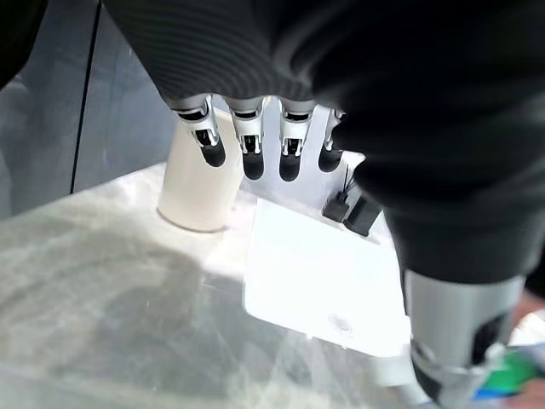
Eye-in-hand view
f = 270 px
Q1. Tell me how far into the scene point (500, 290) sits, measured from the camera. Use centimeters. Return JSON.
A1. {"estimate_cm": 6.6}

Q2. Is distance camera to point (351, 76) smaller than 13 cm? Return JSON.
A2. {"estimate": true}

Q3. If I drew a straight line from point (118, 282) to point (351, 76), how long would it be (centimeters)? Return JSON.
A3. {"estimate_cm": 17.5}

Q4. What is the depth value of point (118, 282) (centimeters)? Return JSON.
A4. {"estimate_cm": 16.9}

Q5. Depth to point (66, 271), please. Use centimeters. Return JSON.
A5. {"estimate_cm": 15.9}

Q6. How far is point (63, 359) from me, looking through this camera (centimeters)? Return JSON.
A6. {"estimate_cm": 12.0}

